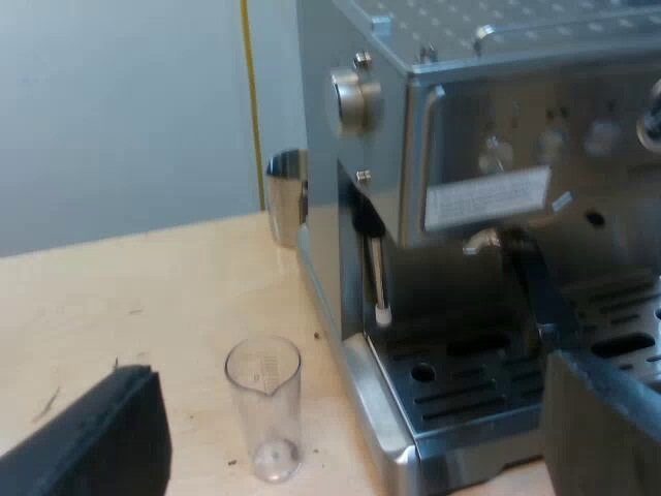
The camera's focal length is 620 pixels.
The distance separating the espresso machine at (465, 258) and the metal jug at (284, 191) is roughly 25 cm.
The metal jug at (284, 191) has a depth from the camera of 67 cm.
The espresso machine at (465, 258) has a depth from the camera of 49 cm.
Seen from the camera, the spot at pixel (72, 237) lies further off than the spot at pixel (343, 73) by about 47 cm.
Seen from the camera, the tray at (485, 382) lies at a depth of 47 cm.
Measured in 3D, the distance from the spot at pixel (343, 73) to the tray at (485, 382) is 25 cm.
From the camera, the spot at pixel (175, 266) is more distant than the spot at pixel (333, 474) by 20 cm.
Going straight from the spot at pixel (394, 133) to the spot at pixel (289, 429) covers 24 cm.
